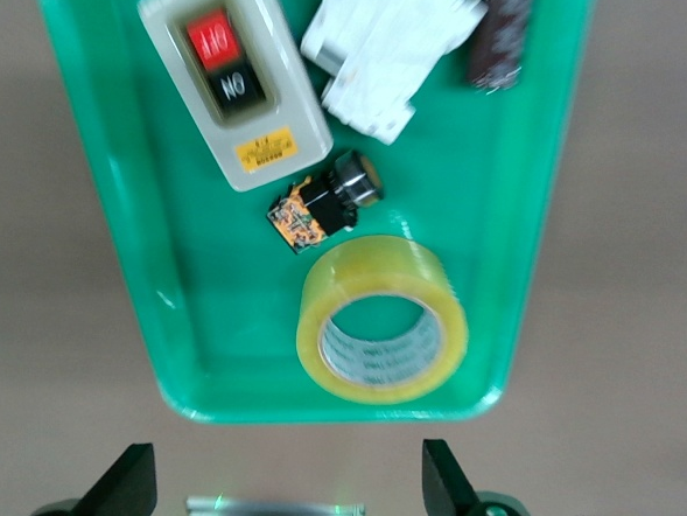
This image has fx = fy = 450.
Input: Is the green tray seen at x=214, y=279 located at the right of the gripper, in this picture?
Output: no
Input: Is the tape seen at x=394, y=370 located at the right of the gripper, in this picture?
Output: yes
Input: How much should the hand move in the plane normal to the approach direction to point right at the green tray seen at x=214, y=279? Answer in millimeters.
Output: The gripper should go 67 millimeters left and 47 millimeters up.
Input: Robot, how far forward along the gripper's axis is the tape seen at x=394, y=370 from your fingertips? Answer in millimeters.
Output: Around 160 millimeters forward.
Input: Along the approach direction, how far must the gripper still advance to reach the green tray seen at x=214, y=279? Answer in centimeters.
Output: 17.0 centimeters more.
